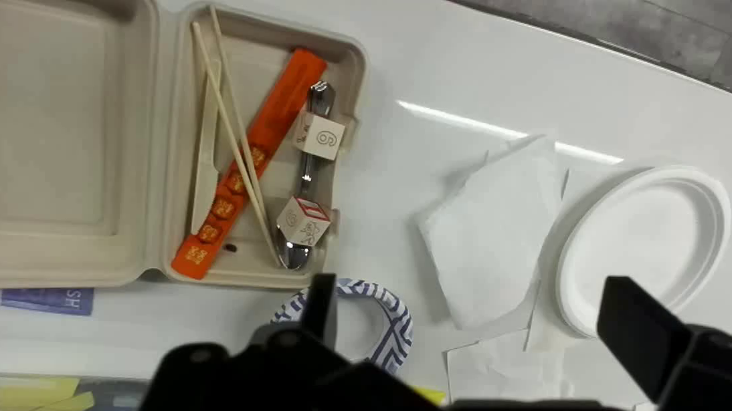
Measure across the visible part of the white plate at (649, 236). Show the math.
Actual size ≈ 21.5 cm
Opposite edges: (557, 273), (729, 218)
Apparent size = sqrt((729 - 557)^2 + (273 - 218)^2) = 181 px
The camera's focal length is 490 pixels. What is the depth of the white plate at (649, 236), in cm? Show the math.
Depth = focal length * actual size / apparent size = 490 * 21.5 / 181 = 58.2 cm
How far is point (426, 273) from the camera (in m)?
0.526
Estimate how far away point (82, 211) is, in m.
0.415
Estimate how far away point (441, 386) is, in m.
0.609
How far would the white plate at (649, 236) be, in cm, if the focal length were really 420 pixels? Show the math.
Depth = focal length * actual size / apparent size = 420 * 21.5 / 181 = 49.9 cm
